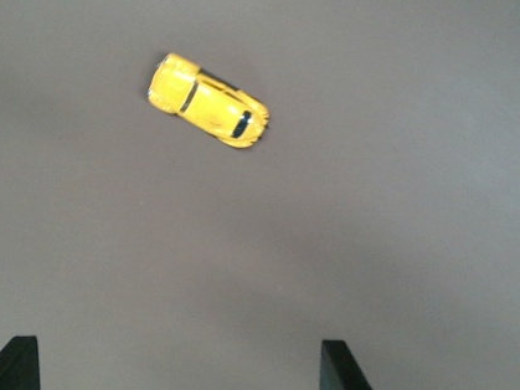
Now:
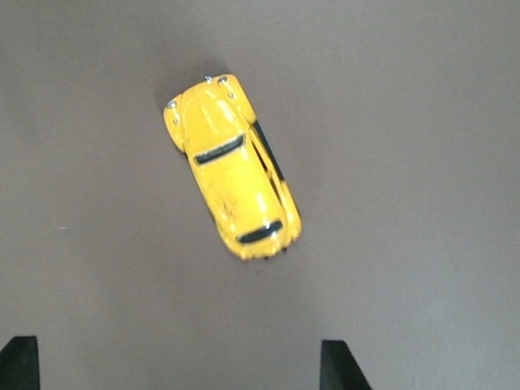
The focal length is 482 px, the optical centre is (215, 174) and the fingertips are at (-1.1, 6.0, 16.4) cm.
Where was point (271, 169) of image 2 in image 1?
[224, 87]
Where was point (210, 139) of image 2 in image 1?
[181, 95]
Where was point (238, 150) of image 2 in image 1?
[198, 89]
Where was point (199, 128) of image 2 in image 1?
[172, 94]
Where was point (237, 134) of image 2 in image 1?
[192, 82]
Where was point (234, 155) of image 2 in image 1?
[198, 93]
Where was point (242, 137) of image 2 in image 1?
[196, 81]
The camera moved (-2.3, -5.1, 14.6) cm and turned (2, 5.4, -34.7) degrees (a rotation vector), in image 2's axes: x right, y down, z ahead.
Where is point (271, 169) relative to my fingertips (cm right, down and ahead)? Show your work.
In image 1: (224, 87)
Lens distortion: small
Without the rotation = (224, 87) rotated by (-2, -5.4, 34.7) degrees = (224, 111)
Parallax in y = 111 − 169 = -58 px
Pixels from centre = 111 − 174 = -63 px
Depth = (focal length × move down − pixels from centre × move ahead) ÷ parallax = (482 × (-5.1) − (-63) × 14.6) ÷ (-58) = (-2458.2 − (-919.8)) ÷ (-58) = -1538.4 ÷ (-58) = 26.5 cm
Right of the camera = (x − centre x) × depth ÷ focal length = (271 − 215) × 26.5 ÷ 482 = 3.1 cm
Down from the camera = (y − centre y) × depth ÷ focal length = (169 − 174) × 26.5 ÷ 482 = -0.3 cm
Offset = (right, down, depth) − fingertips = (3.1, -0.3, 26.5) − (-1.1, 6.0, 16.4) = (4.2, -6.3, 10.1) cm
Between the fingers? no
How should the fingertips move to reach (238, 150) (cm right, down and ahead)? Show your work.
In image 1: (198, 89)
Lens distortion: small
Without the rotation = (198, 89) rotated by (-2, -5.4, 34.7) degrees = (202, 97)
Parallax in y = 97 − 150 = -53 px
Pixels from centre = 97 − 174 = -77 px
Depth = (focal length × move down − pixels from centre × move ahead) ÷ parallax = (482 × (-5.1) − (-77) × 14.6) ÷ (-53) = (-2458.2 − (-1124.2)) ÷ (-53) = -1334 ÷ (-53) = 25.2 cm
Right of the camera = (x − centre x) × depth ÷ focal length = (238 − 215) × 25.2 ÷ 482 = 1.2 cm
Down from the camera = (y − centre y) × depth ÷ focal length = (150 − 174) × 25.2 ÷ 482 = -1.3 cm
Offset = (right, down, depth) − fingertips = (1.2, -1.3, 25.2) − (-1.1, 6.0, 16.4) = (2.3, -7.3, 8.8) cm
Between the fingers? no
